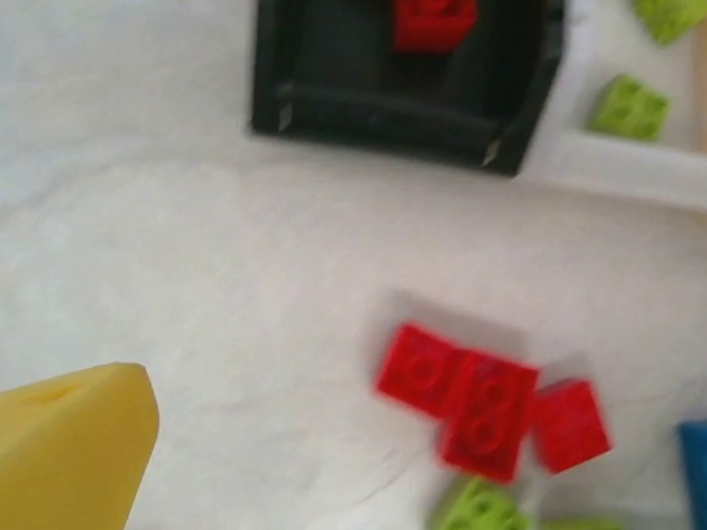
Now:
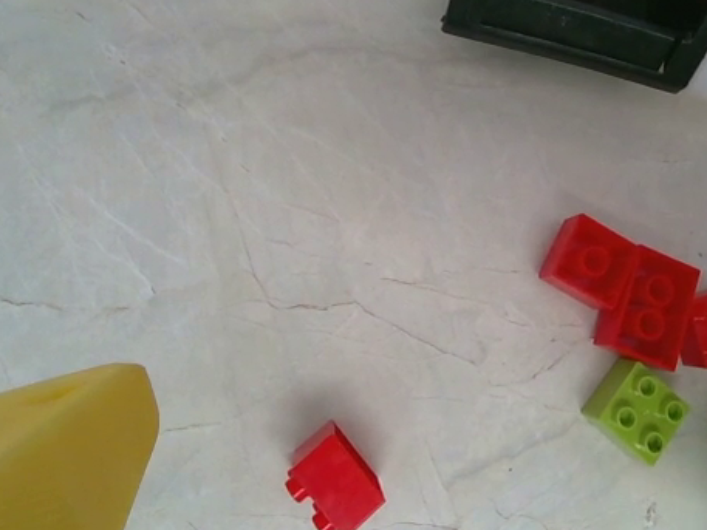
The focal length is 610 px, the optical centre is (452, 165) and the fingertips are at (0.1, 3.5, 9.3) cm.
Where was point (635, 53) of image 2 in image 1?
[458, 143]
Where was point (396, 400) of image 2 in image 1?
out of view
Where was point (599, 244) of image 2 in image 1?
[427, 353]
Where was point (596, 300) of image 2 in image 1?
[427, 412]
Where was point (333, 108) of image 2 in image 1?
[141, 224]
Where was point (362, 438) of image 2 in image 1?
out of view
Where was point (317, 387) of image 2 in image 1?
out of view
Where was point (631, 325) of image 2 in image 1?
[466, 436]
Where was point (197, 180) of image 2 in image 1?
out of view
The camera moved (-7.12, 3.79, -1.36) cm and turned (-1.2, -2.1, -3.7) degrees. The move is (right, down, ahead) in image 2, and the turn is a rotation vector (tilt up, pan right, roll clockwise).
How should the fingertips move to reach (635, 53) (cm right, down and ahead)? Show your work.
Match in image 1: (458, 143)
Lens distortion: small
Without the rotation = (458, 143) rotated by (1.2, 2.1, 3.7) degrees = (482, 131)
Disparity in x = 482 - 635 = -153 px
Pixels from centre = 482 - 452 = 30 px
Depth = (focal length * move right - pixels from centre * move ahead) / disparity = (610 * (-7.12) - 30 * (-1.36)) / (-153) = (-4343.2 - (-40.8)) / (-153) = -4302.4 / (-153) = 28.1 cm
Right of the camera = (x - centre x) * depth / focal length = (635 - 452) * 28.1 / 610 = 8.4 cm
Down from the camera = (y - centre y) * depth / focal length = (53 - 165) * 28.1 / 610 = -5.2 cm
Offset = (right, down, depth) - fingertips = (8.4, -5.2, 28.1) - (0.1, 3.5, 9.3) = (8.3, -8.7, 18.8) cm
Would the fingertips close on that exact spot? no
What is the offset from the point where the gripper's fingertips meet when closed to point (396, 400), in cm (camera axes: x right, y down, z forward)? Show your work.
Match in image 1: out of view, so can't triangulate
Depth by eye: about 25.8 cm
Right of the camera = (x - centre x) * depth / focal length = (396 - 452) * 25.8 / 610 = -2.4 cm
Down from the camera = (y - centre y) * depth / focal length = (400 - 165) * 25.8 / 610 = 9.9 cm
Offset = (right, down, depth) - fingertips = (-2.4, 9.9, 25.8) - (0.1, 3.5, 9.3) = (-2.5, 6.4, 16.5) cm
Would the fingertips close on that exact spot? no
